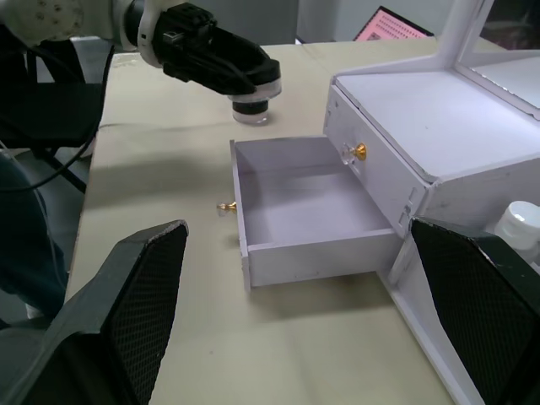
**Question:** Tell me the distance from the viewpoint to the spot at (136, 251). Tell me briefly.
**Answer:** Depth: 2.7 inches.

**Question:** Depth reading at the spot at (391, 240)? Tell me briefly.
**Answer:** Approximately 9.9 inches.

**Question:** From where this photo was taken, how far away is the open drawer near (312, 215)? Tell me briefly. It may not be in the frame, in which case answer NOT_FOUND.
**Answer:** 12.9 inches.

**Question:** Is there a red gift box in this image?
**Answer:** No

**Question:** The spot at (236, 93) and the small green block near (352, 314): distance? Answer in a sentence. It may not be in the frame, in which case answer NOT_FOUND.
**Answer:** NOT_FOUND

